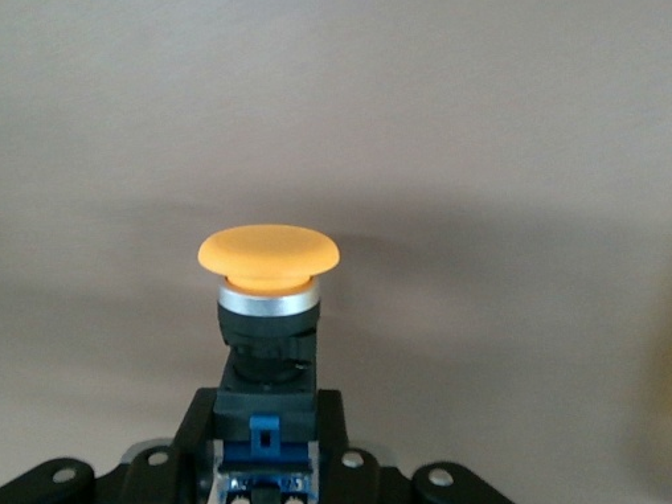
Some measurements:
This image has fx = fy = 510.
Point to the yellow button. (269, 278)
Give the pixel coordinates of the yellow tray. Yellow tray not found.
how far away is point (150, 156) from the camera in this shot 20.3 cm.
